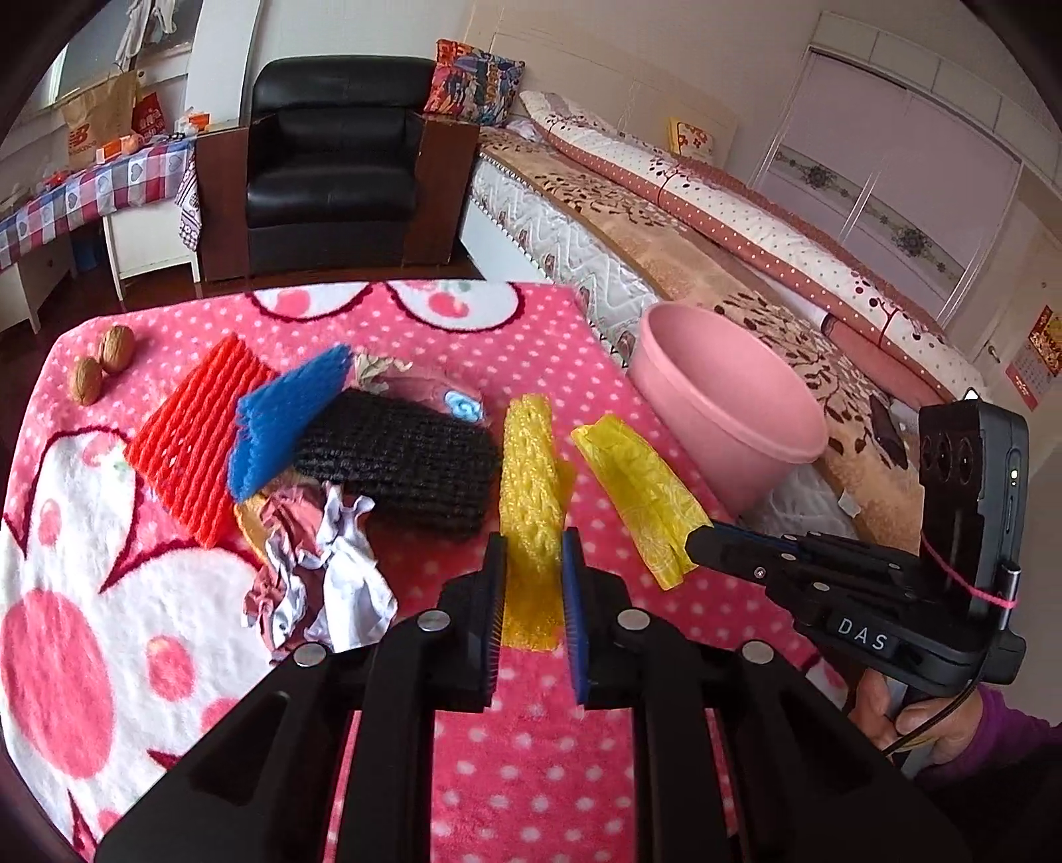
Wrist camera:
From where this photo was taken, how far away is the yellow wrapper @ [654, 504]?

18.8 centimeters

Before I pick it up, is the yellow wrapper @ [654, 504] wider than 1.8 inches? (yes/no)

No

